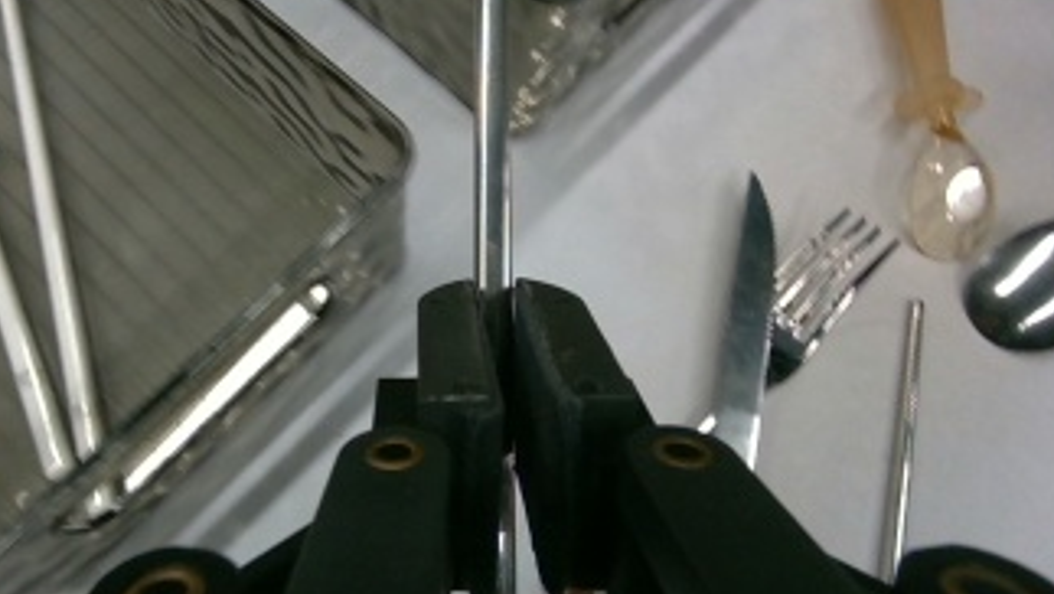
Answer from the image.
**How wide is the fork @ (827, 265), so I know how far to open the claw?
[A] 3.9cm [B] 2.4cm**
[B]

**depth of the knife @ (742, 373)
[A] 52.6cm [B] 34.0cm [C] 22.0cm [D] 14.2cm**
[C]

**What's the z-distance of the fork @ (827, 265) from the camera?
[A] 51.0cm [B] 23.7cm**
[B]

**How far into the scene is the thin steel rod @ (17, 334), counting from the camera?
[A] 32.7cm [B] 21.9cm**
[B]

